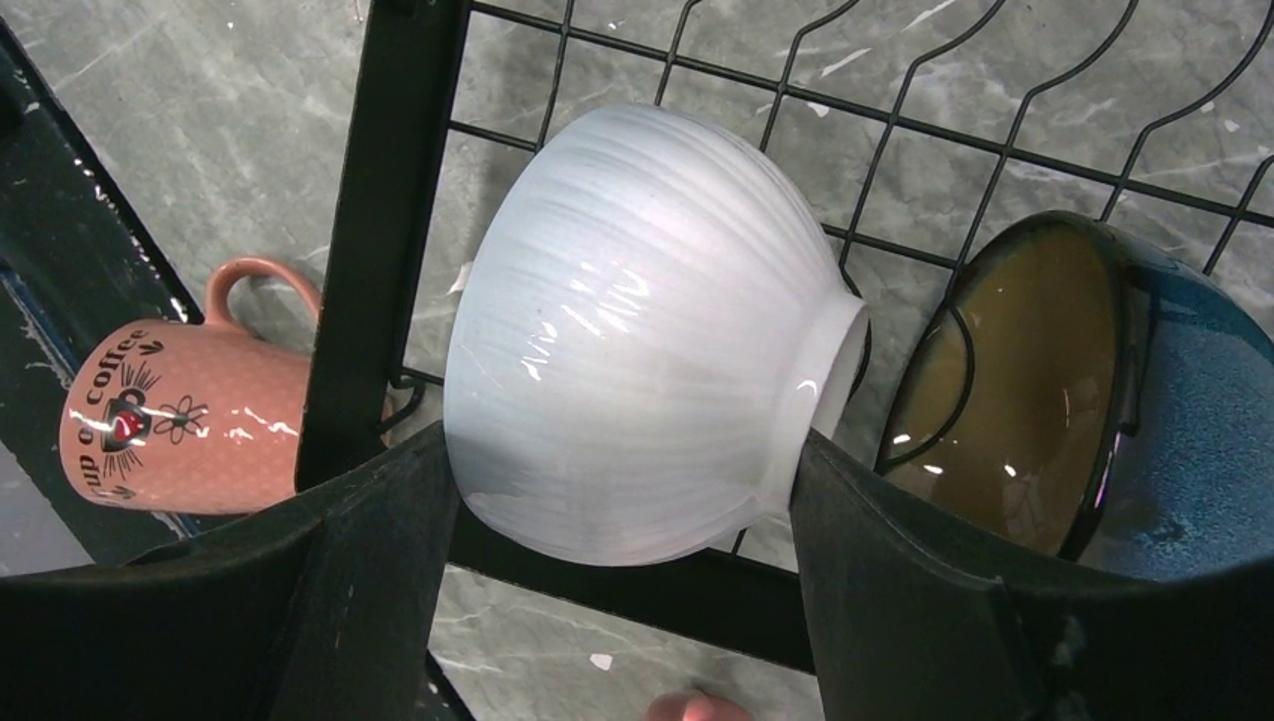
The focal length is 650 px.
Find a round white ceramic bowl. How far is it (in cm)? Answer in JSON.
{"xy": [661, 331], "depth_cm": 12.0}
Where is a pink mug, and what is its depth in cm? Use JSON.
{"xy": [179, 436], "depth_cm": 21.3}
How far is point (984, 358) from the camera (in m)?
0.191
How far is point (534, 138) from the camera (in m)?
0.237
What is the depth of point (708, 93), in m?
0.225
